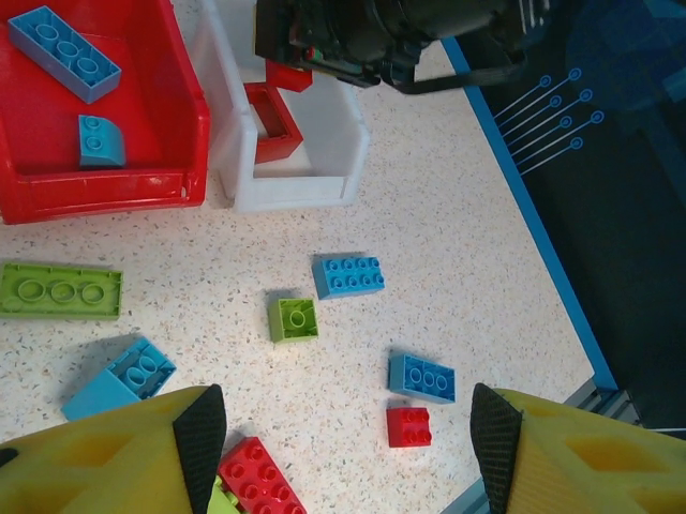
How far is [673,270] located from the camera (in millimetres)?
552

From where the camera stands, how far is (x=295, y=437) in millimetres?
314

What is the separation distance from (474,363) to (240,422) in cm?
26.7

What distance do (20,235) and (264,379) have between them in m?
0.188

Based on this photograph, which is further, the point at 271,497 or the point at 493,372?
the point at 493,372

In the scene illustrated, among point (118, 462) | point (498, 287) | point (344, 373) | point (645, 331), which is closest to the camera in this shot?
point (118, 462)

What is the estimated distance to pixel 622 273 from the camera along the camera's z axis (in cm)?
59.8

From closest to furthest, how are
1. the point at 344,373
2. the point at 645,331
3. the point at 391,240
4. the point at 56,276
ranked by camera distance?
the point at 56,276 < the point at 344,373 < the point at 391,240 < the point at 645,331

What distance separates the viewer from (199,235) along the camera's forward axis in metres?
0.330

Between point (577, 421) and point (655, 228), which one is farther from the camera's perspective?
point (655, 228)

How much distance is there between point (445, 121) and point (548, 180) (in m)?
0.201

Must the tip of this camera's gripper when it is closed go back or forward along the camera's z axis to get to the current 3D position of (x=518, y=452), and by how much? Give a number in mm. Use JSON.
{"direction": "back", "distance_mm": 23}

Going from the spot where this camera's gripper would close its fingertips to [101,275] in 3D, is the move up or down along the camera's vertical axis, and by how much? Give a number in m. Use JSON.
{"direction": "up", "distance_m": 0.022}

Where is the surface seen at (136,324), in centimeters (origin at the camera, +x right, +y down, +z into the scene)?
(-14.0, 4.7, 28.1)

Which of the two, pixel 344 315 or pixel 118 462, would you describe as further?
pixel 344 315

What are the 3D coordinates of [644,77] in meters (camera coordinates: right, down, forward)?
(0.400, -0.237, 0.547)

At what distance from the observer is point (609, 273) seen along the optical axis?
612 mm

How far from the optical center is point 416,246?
469 mm

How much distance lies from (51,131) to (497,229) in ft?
1.676

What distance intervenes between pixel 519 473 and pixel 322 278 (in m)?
0.300

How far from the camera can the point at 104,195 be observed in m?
0.265

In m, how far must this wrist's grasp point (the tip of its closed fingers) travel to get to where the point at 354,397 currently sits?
0.276

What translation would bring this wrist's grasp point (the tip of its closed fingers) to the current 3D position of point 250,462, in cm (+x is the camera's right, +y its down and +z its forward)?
(-6.2, 10.1, 17.9)

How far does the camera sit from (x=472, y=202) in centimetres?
56.5

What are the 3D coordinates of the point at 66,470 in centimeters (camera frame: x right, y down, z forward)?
(-3.8, 3.0, 5.7)

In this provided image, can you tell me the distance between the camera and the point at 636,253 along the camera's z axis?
22.92 inches

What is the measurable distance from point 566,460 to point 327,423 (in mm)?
295
